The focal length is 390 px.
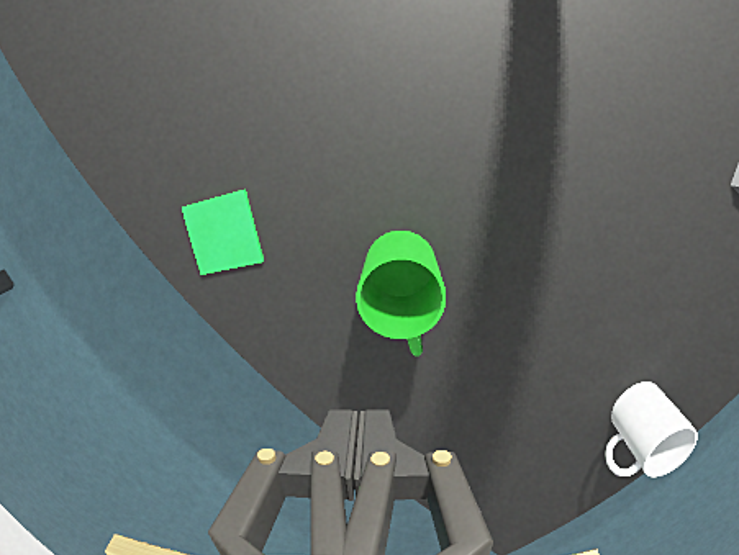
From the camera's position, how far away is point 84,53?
1.109 ft

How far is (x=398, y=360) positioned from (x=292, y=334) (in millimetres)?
123

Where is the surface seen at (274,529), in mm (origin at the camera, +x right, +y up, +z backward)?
(-454, -1183, -1544)

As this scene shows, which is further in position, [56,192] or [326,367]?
[56,192]

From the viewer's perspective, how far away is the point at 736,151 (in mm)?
317

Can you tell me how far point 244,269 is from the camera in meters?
0.411

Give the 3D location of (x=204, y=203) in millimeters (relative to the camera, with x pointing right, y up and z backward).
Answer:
(-175, 78, -385)

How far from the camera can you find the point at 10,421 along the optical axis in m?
1.574

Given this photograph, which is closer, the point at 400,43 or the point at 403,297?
the point at 400,43

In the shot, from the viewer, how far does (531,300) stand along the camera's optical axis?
0.399 metres

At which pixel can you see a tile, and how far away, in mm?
[223, 233], 394 mm

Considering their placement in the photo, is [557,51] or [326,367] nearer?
[557,51]

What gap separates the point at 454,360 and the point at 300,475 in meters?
0.362

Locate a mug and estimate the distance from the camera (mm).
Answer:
(402, 288), 401 mm

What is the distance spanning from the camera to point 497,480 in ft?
1.604

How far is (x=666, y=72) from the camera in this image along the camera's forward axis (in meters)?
0.303

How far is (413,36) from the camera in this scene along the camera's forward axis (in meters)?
0.324

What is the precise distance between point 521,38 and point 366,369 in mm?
392

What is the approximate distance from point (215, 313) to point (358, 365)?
6.94 inches
